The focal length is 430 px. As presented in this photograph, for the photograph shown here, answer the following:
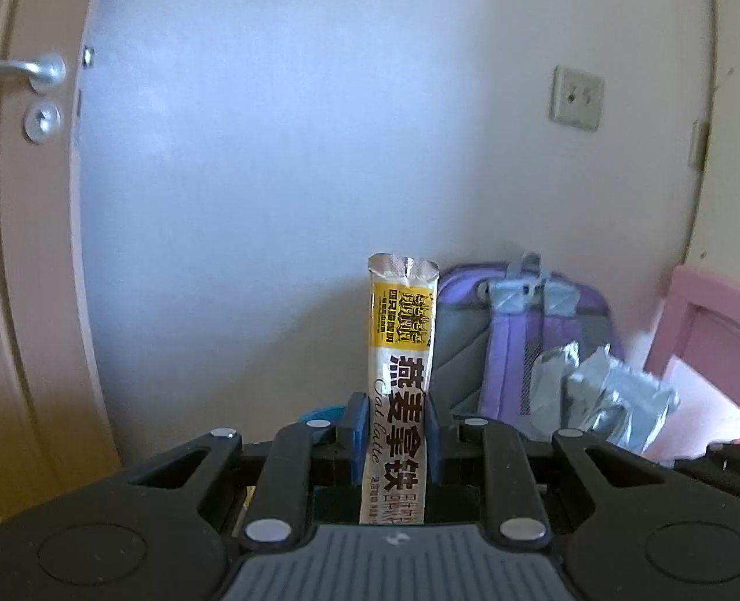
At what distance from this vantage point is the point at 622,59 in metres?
0.515

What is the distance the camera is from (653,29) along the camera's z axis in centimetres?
49.2

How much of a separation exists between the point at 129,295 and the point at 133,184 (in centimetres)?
17.0

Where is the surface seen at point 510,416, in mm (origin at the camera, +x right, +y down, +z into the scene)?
(177, 148, 517)

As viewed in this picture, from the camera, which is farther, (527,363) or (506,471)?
(527,363)

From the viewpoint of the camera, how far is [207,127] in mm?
526

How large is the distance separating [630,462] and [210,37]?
624 millimetres

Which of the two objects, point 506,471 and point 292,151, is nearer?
point 506,471

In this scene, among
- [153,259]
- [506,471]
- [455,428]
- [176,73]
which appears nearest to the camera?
[506,471]

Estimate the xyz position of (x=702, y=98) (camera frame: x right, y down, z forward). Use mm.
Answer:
(581, -359, 531)

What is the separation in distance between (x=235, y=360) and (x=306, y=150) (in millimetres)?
333

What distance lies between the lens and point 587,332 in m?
0.553

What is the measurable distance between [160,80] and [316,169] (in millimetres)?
263

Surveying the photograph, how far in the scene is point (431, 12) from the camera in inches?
19.32

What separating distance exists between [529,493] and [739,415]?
122.3cm

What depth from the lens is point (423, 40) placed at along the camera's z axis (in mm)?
505

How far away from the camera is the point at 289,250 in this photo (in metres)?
0.598

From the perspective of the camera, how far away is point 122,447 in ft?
2.285

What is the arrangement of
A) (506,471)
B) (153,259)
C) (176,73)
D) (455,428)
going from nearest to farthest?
(506,471) → (455,428) → (176,73) → (153,259)

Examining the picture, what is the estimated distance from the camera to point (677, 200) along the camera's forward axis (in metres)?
0.597

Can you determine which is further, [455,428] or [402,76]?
[402,76]

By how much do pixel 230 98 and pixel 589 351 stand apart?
0.600 meters

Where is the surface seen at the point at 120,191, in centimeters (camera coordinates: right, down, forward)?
(-36.4, -15.6, 54.0)
